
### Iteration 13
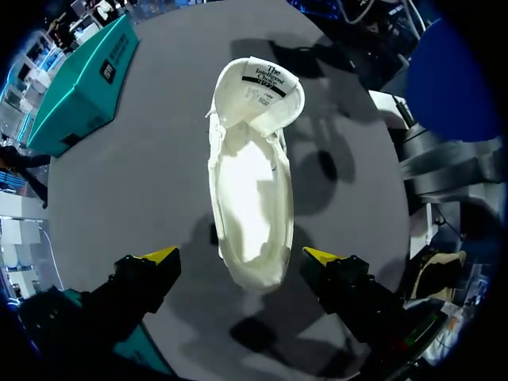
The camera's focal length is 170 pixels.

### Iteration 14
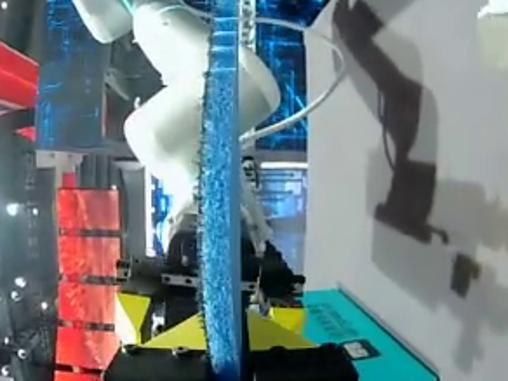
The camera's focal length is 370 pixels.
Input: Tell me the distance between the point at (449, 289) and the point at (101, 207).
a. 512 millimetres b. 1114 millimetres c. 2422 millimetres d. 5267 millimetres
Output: d
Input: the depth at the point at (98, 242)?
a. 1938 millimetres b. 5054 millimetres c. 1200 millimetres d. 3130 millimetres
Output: b
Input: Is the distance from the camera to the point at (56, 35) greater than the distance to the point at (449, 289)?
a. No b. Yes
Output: b
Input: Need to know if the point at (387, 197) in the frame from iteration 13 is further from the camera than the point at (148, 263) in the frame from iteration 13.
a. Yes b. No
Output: a
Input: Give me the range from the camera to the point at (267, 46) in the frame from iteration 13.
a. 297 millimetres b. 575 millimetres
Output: a
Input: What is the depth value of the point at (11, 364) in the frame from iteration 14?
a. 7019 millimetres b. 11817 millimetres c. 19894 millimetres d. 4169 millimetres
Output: d
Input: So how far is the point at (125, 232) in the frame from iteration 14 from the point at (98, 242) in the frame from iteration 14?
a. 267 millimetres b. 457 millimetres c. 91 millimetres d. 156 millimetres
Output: b
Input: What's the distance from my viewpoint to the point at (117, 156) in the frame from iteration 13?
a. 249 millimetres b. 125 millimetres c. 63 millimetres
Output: a
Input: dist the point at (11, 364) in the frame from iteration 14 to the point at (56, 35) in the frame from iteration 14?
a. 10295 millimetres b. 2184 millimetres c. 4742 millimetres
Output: c
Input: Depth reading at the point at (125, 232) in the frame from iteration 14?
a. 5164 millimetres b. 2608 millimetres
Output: a
